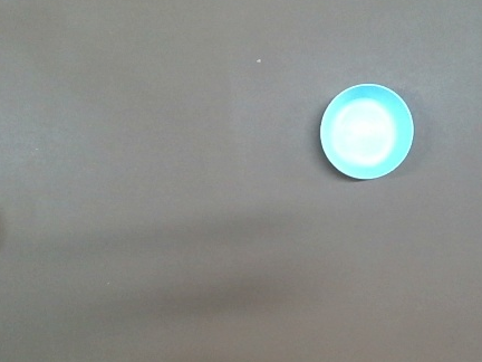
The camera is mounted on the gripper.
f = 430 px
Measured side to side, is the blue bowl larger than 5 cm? yes
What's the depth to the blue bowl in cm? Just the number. 59.4
